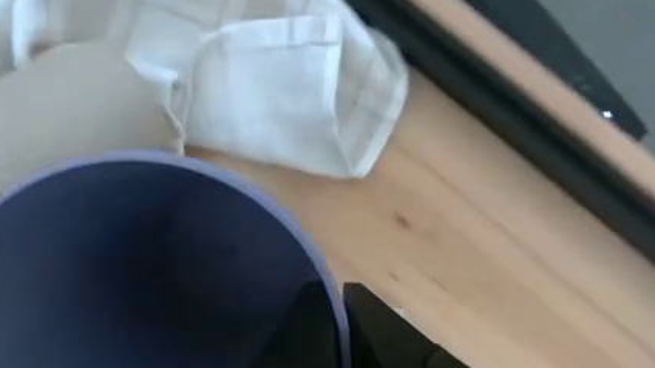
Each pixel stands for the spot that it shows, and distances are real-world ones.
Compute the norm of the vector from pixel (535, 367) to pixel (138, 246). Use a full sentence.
Going straight from pixel (535, 367) to pixel (138, 246) covers 220 millimeters.
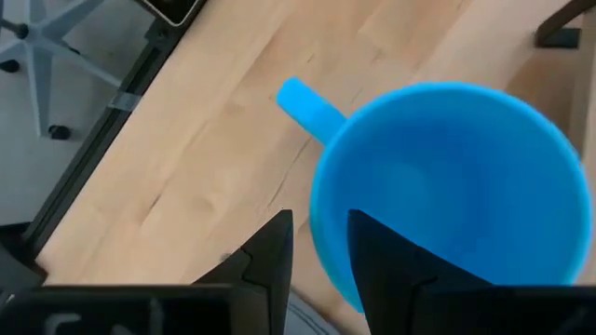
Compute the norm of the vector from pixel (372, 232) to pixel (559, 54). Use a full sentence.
Going straight from pixel (372, 232) to pixel (559, 54) covers 172 millimeters.
